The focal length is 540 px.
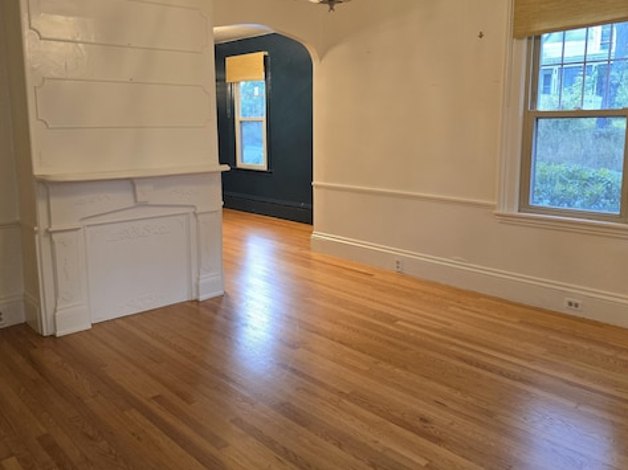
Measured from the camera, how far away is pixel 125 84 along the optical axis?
3.90 meters

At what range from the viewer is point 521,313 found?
431 centimetres

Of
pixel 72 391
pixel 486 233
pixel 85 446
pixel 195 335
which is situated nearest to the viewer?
pixel 85 446

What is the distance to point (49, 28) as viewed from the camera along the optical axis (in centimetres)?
350

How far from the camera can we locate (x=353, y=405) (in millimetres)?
2917

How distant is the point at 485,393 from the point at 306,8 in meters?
4.08

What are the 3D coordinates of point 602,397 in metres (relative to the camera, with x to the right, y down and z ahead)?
(1.53, 0.86, 3.04)

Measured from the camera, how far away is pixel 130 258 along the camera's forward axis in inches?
163

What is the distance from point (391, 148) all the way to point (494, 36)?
1367mm

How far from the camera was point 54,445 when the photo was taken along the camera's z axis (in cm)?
252

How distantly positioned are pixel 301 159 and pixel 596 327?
15.8ft

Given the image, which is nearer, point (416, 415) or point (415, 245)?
point (416, 415)

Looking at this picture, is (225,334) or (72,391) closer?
(72,391)

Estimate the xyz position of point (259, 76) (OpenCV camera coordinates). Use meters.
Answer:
(-0.85, -2.45, 8.21)

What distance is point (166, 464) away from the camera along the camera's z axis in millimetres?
2411

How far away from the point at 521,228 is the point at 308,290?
183cm

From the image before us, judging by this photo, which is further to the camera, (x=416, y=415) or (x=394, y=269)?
(x=394, y=269)

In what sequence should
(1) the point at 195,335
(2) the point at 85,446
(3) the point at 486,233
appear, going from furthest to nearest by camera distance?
1. (3) the point at 486,233
2. (1) the point at 195,335
3. (2) the point at 85,446

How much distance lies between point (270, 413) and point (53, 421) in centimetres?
109

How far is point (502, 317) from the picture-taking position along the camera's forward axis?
4.22 metres

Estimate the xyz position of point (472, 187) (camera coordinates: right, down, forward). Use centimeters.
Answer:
(135, -41, 470)

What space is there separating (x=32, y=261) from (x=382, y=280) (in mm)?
2973

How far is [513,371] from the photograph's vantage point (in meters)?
3.33
